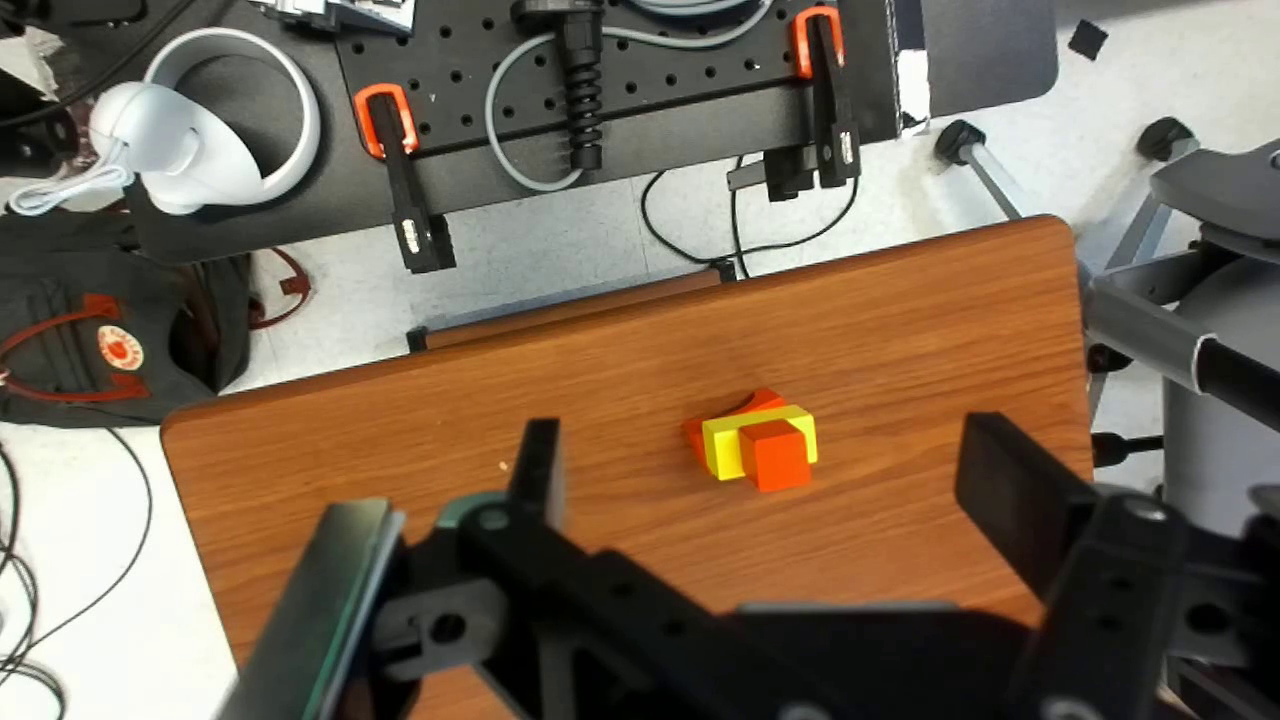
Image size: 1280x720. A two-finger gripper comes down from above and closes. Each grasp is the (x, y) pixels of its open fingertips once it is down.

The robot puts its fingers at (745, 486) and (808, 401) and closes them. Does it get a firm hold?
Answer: Yes

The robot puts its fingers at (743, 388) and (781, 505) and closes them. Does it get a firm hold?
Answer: Yes

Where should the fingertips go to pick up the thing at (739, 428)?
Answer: [[721, 401], [806, 493]]

